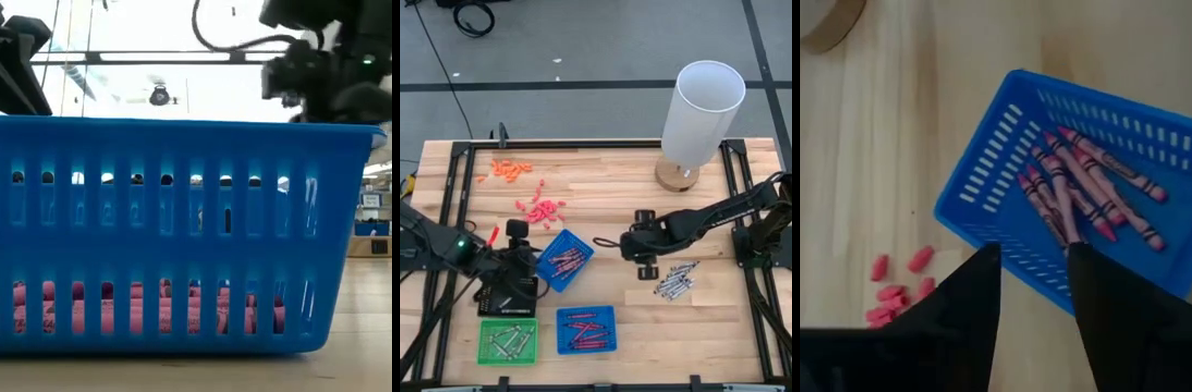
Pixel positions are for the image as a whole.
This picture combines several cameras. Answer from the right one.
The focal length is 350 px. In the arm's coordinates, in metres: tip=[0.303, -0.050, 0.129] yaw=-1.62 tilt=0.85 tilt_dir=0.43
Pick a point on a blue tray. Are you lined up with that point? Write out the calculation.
Blue tray: pixel (1094, 186)
Going straight down, the gripper lands at: (1124, 299)
Error right in the picture ≈ -0.008 m
Error up in the picture ≈ 0.072 m
Picture right, in the arm's axes = (cos(yaw), sin(yaw)) = (cos(-1.62), sin(-1.62)) = (-0.049, -0.999)
Picture up, in the arm's axes = (-sin(yaw), cos(yaw)) = (0.999, -0.049)
Move = error right * picture right + error up * picture up = -0.008 * (-0.049, -0.999) + 0.072 * (0.999, -0.049) = (0.072, 0.004) m
Target = tip + move = (0.303, -0.050) + (0.072, 0.004) = (0.375, -0.046) m
Length of the move = sqrt(0.072^2 + 0.004^2) = 0.072 m
Lined up (within 0.02 m)? 0.072 >= 0.02, so no
